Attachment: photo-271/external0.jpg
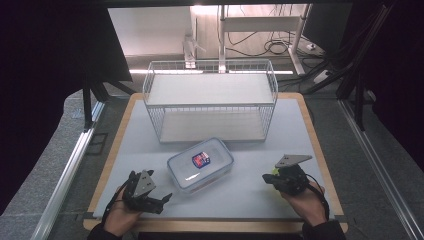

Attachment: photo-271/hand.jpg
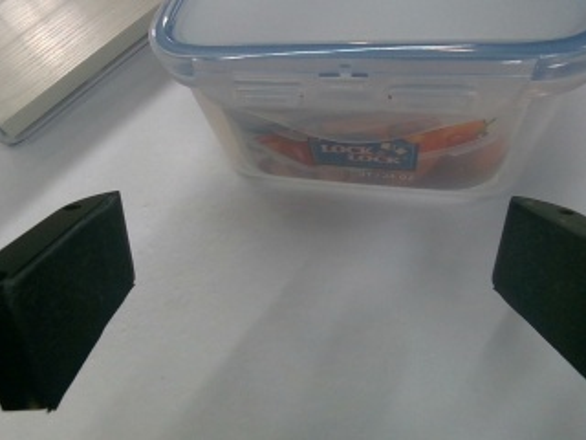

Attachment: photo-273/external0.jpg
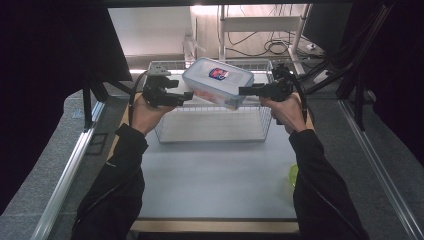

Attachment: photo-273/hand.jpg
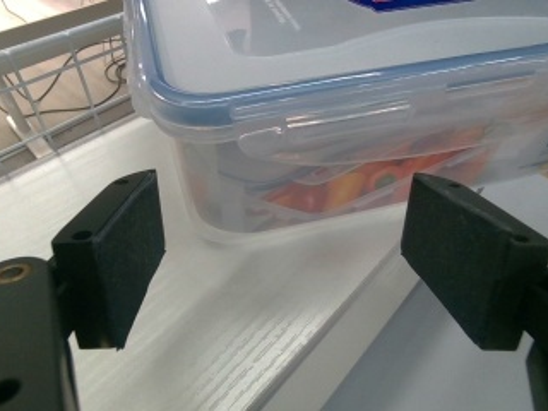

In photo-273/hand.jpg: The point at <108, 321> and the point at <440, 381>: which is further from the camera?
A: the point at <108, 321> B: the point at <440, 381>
B: the point at <440, 381>
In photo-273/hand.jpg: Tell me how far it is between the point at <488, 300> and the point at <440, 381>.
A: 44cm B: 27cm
B: 27cm
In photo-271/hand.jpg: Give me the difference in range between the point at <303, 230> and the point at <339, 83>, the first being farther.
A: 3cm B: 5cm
B: 5cm
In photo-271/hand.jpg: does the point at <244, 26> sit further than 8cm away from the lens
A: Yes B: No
A: Yes
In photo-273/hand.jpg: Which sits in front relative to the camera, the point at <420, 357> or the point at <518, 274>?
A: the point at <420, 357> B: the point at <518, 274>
B: the point at <518, 274>
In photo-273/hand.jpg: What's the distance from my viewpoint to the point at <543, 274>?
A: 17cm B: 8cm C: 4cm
B: 8cm
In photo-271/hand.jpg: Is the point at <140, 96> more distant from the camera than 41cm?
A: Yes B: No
B: No
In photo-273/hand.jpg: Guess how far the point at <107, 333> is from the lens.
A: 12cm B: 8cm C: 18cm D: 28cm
B: 8cm
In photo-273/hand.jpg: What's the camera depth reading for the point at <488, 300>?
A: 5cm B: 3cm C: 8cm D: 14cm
C: 8cm
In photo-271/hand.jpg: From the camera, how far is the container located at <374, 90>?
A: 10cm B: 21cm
A: 10cm
